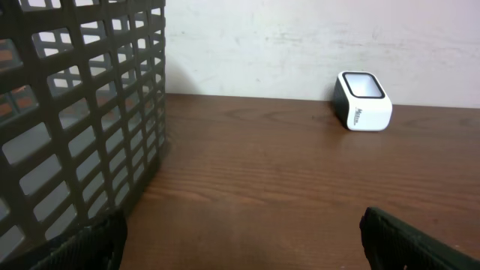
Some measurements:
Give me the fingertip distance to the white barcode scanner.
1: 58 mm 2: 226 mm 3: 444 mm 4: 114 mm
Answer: 3
